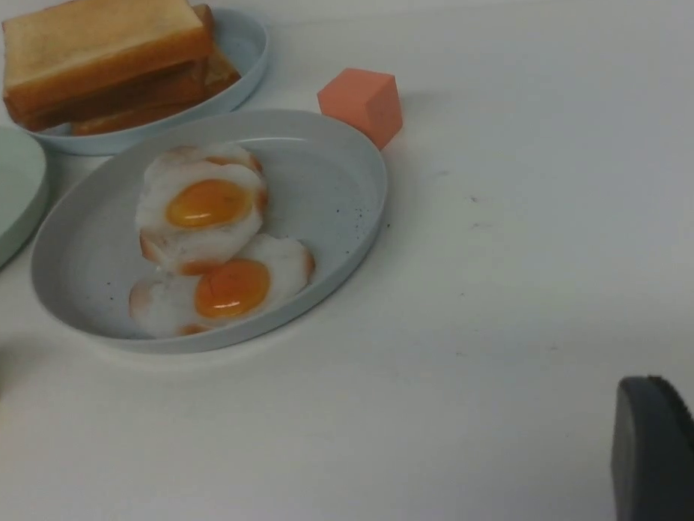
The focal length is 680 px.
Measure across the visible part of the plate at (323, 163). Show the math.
Physical span ~ 18.6 cm
Edge pixels: (39, 300), (384, 166)
Apparent span = sqrt((384 - 39)**2 + (300 - 166)**2) = 370 px
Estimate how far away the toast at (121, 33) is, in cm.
42.4
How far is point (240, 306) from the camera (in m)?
0.322
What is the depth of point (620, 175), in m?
0.372
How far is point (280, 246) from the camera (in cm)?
35.4
